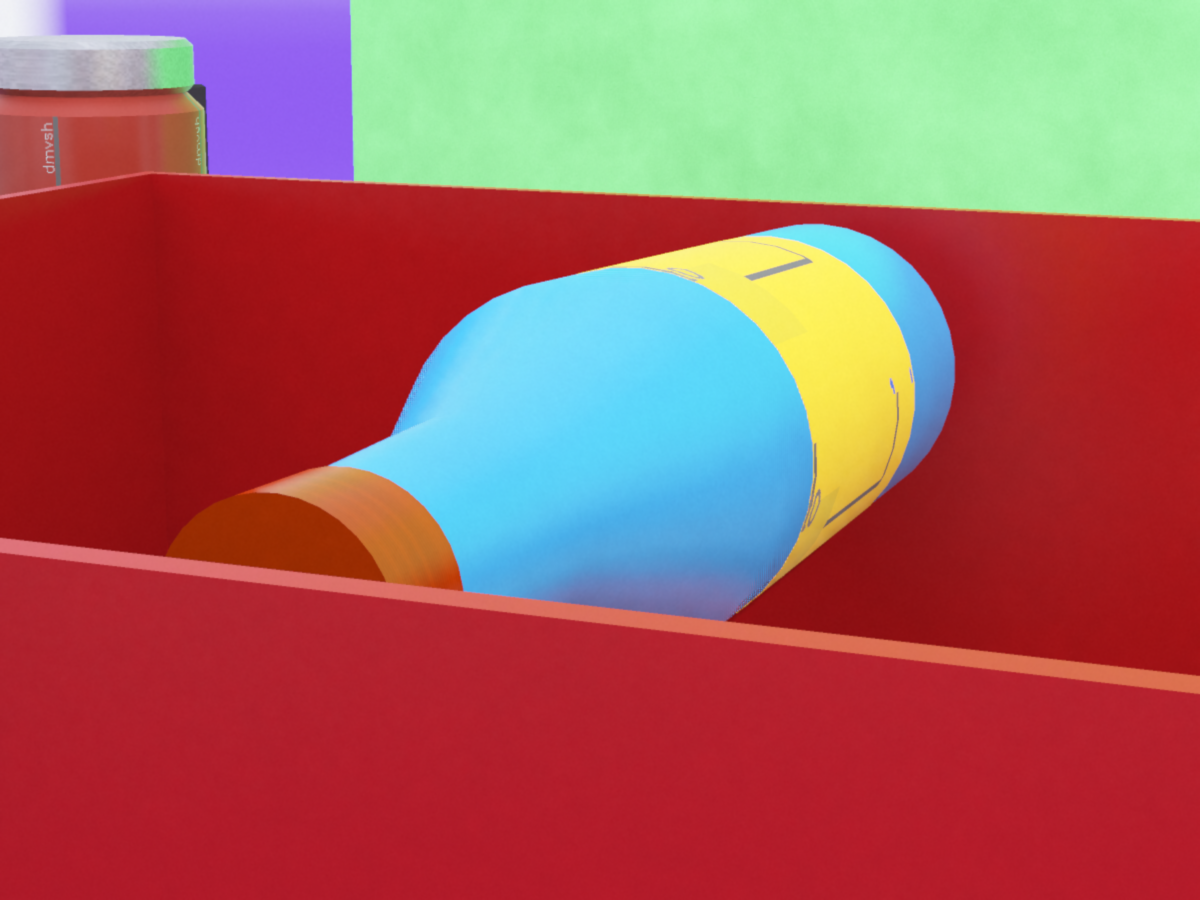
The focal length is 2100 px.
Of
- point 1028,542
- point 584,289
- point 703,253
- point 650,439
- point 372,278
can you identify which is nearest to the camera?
point 650,439

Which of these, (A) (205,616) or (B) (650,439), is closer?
(A) (205,616)

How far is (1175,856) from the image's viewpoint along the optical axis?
154 mm

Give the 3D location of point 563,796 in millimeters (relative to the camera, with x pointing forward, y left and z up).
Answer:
(170, 3, -28)

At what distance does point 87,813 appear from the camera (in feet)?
0.61

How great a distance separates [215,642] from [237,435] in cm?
34.5

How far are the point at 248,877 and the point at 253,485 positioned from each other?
34.3 cm

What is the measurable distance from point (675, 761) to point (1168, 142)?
28.30 inches

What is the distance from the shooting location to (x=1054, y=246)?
440 millimetres

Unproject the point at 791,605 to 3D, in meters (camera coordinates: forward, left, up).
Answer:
(0.478, -0.044, -0.035)

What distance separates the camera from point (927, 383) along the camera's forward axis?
0.41m

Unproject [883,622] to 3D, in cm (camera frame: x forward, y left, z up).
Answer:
(47.1, -6.4, -3.9)

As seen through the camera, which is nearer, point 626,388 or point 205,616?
point 205,616

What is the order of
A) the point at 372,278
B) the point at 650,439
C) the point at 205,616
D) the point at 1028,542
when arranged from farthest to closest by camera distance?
the point at 372,278
the point at 1028,542
the point at 650,439
the point at 205,616

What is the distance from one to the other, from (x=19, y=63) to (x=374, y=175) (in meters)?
0.55

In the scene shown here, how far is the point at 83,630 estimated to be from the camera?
0.18 metres

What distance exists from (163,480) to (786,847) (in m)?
0.39

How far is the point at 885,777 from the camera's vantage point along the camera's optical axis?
0.526 ft

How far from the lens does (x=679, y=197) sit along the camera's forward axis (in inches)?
18.37

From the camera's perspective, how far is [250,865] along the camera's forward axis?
18.2 cm

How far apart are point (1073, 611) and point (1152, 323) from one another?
6.5cm

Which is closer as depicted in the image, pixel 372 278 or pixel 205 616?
pixel 205 616

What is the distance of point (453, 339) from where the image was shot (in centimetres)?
30.8
